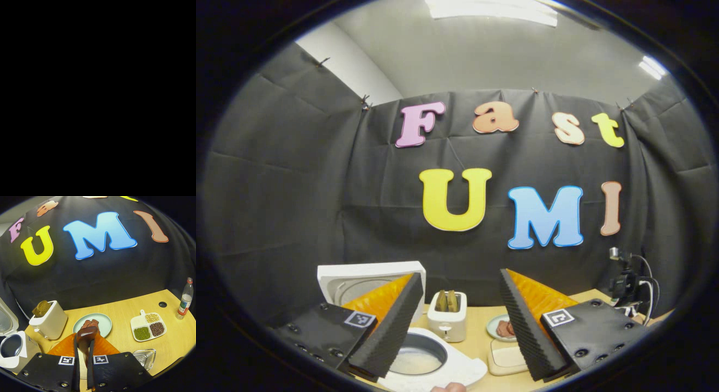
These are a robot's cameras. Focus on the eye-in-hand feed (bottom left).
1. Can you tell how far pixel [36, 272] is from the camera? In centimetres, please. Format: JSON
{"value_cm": 49.1}
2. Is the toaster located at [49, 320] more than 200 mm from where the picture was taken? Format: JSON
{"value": true}
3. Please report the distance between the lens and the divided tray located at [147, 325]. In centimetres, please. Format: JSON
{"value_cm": 32.6}
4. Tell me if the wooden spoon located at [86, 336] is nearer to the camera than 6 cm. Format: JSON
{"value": false}
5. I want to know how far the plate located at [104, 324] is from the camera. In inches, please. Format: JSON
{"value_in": 16.8}
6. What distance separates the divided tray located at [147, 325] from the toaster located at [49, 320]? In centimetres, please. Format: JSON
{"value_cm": 47.3}
